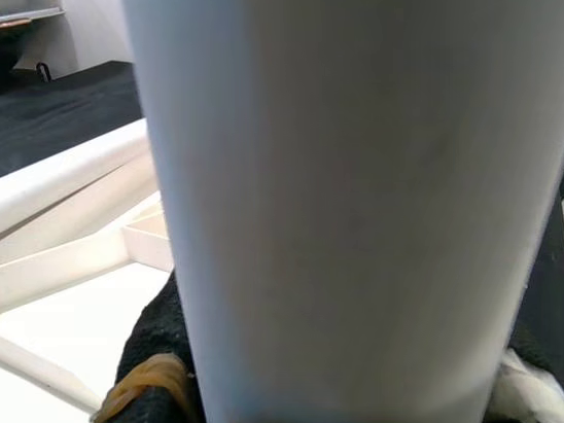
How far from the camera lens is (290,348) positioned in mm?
57

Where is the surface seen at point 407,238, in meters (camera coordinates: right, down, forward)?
(0.014, 0.003, 0.048)

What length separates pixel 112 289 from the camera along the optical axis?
0.960 feet

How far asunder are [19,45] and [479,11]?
0.97m

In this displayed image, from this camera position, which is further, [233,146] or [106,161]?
[106,161]

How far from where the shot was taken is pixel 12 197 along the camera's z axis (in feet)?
0.89

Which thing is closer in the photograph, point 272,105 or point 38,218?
point 272,105

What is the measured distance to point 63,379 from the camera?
204mm

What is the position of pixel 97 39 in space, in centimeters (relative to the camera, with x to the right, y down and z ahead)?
(-38.6, -35.8, 85.4)

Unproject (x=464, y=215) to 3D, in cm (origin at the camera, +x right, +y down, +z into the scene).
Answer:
(2.1, 0.0, 4.8)

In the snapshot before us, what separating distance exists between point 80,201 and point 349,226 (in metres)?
0.32

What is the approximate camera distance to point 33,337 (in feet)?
0.83

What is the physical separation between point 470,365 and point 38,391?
22.5cm

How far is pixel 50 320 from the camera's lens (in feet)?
0.87

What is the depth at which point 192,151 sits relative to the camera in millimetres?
51

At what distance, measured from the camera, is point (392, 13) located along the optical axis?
0.04 meters

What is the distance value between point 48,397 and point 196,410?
0.18 metres

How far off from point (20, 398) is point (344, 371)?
21.8 centimetres

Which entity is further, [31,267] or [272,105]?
[31,267]

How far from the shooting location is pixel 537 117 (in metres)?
0.05

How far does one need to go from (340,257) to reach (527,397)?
4.2 cm
